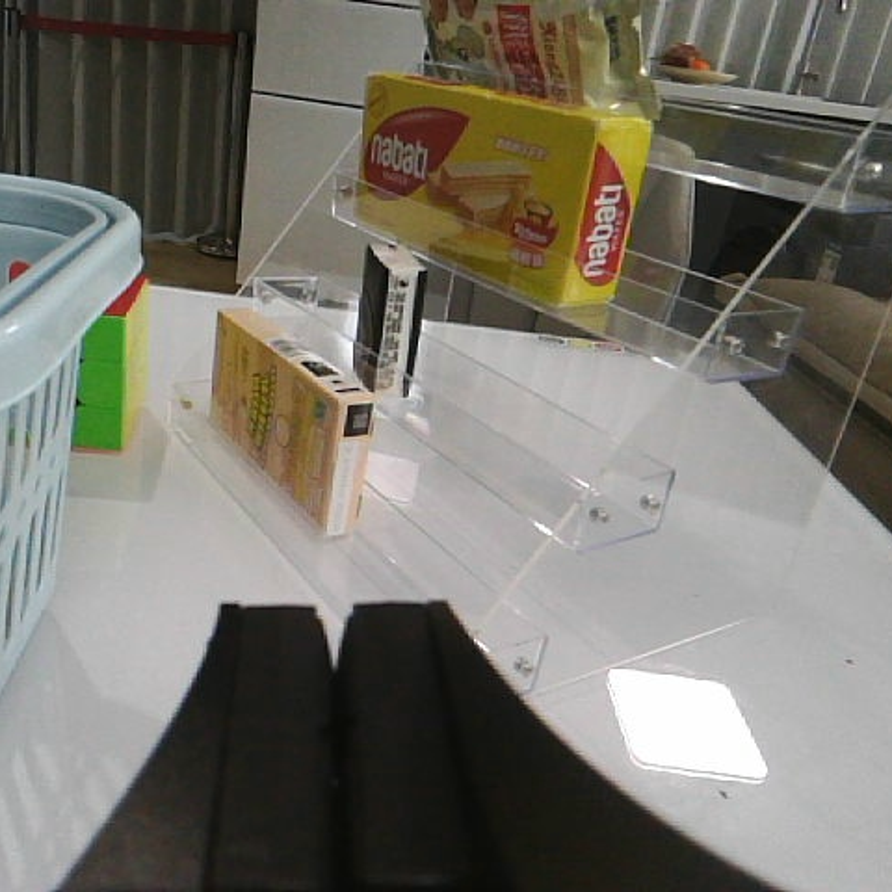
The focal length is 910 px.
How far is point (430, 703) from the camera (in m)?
0.094
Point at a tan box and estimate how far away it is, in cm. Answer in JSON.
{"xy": [288, 407], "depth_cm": 51.5}
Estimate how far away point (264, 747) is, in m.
0.085
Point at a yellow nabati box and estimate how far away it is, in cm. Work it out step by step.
Position in the image: (502, 184)
Edge pixels: (479, 273), (512, 94)
Apparent size = √((512 − 479)² + (273 − 94)²) = 182 px
Actual size ≈ 9.2 cm
Distance = focal length × actual size / apparent size = 910 × 9.2 / 182 = 46.0 cm
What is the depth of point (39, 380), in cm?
24.2
